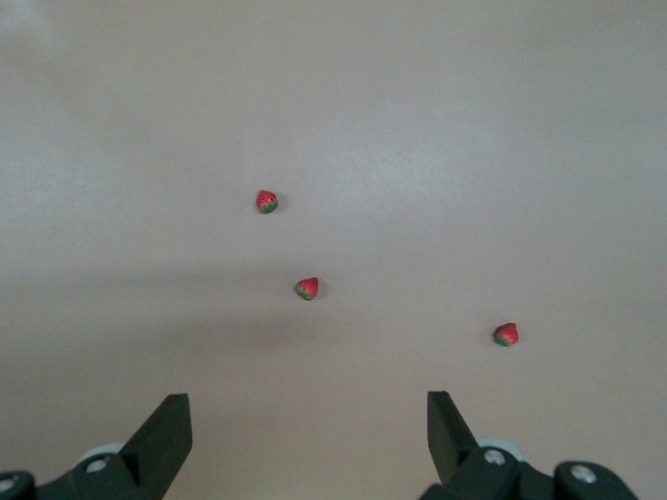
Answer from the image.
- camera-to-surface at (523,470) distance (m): 0.102
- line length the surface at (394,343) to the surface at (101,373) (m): 0.472
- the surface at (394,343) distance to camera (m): 0.647
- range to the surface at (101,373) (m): 0.641
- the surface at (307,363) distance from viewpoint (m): 0.649
